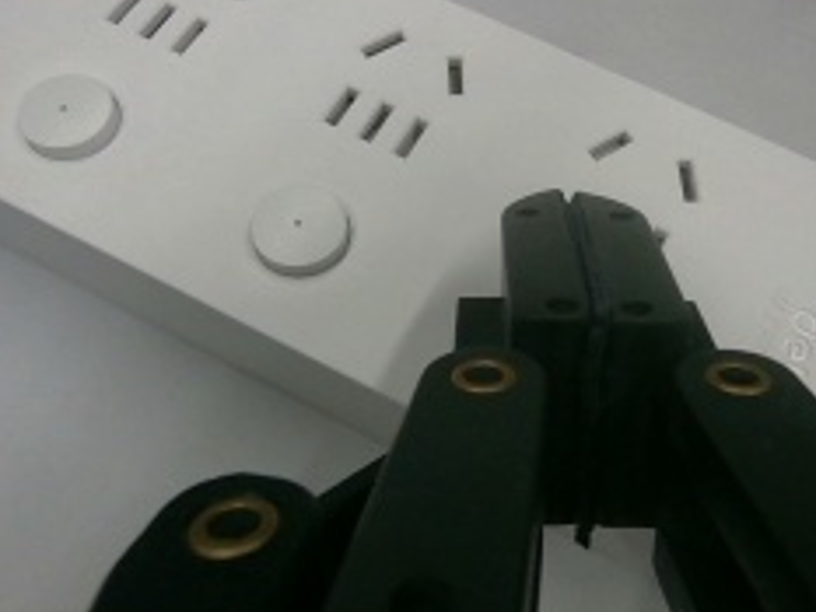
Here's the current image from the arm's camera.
Moving leftward in the image from the round button near (68,110), is the gripper heading away from or toward the power strip? away from
If this photo were mirrored horizontally, which would appear on the right, the power strip or the round button near (68,110)? the round button
